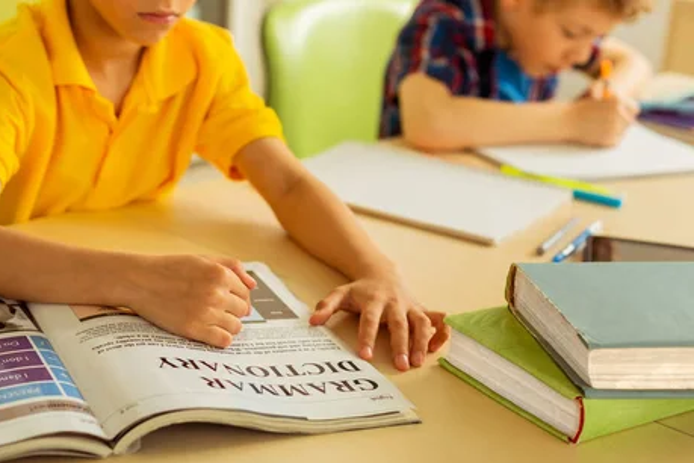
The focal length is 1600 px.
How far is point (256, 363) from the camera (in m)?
1.120
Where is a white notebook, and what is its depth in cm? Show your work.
Pixel: (434, 191)
Edge pixels: (304, 164), (552, 212)
Size in the image = sqrt((552 - 304)**2 + (212 - 164)**2) = 253 px
True size ~ 24.0 cm
Distance = focal length * true size / size in the image = 1600 * 24.0 / 253 = 151.8 cm
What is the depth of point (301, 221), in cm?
138.8
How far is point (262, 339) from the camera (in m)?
1.161
